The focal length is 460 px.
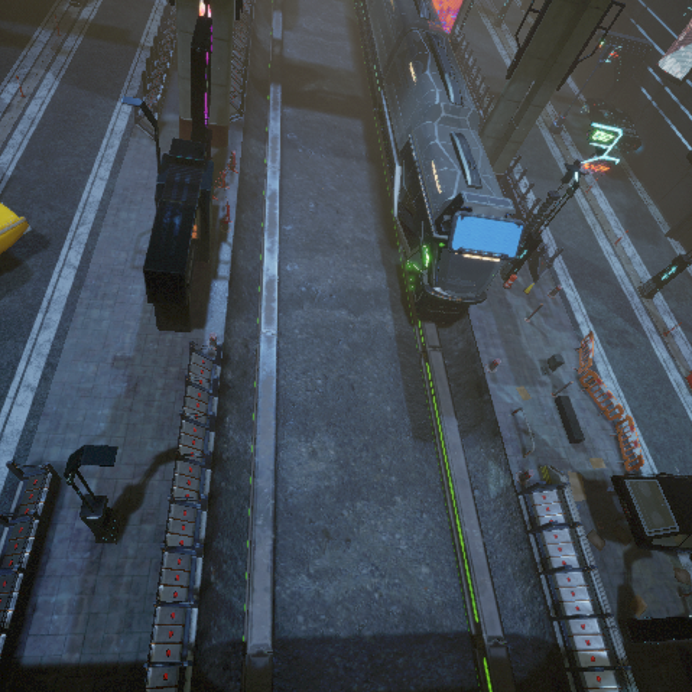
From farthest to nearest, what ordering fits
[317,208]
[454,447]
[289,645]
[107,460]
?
[317,208] > [454,447] > [289,645] > [107,460]

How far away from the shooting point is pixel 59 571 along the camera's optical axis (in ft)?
36.1

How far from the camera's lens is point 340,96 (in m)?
29.7

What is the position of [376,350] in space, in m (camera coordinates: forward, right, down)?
(18.96, 1.18, 0.18)

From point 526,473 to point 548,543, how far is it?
2198mm

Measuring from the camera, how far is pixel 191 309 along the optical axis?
16.4 meters

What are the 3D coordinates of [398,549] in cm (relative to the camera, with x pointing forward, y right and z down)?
(1469, 161, 646)

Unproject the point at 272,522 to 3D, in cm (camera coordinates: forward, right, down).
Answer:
(1340, -220, 519)

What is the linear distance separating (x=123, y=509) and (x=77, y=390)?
4050 millimetres

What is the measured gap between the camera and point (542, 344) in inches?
789

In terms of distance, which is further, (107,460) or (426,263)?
(426,263)

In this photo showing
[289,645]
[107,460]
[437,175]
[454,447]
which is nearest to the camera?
[107,460]

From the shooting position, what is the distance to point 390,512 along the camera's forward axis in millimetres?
15309

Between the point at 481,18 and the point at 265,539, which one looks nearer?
the point at 265,539

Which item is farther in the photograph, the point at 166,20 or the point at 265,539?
the point at 166,20

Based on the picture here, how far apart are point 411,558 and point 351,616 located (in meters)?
2.58

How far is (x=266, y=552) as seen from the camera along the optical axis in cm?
1290

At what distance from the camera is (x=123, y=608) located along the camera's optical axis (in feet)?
36.0

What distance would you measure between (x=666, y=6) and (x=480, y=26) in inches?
541

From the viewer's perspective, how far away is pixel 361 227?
23.0 meters

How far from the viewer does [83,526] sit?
11.7m

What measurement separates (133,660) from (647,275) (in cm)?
2737

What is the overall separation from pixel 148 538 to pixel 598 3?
2442 centimetres
